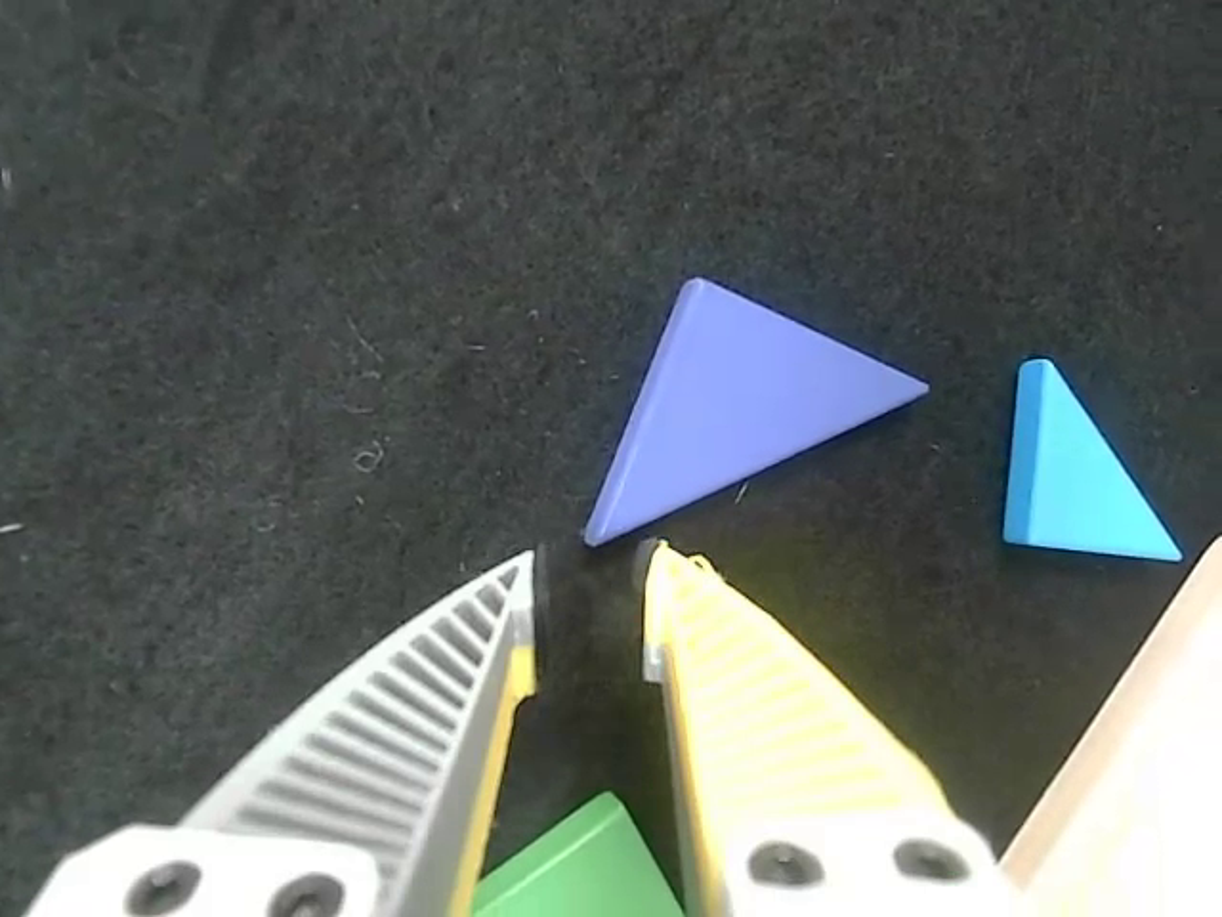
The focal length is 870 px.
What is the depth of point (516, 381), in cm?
14.8
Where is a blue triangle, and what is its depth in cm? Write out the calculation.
Pixel: (745, 390)
Edges: (679, 297), (759, 470)
Size in the image = √((759 - 679)² + (470 - 297)²) = 191 px
True size ≈ 3.3 cm
Depth = focal length × true size / size in the image = 870 × 3.3 / 191 = 15.0 cm
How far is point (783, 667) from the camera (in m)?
0.107
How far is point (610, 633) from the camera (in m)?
0.151
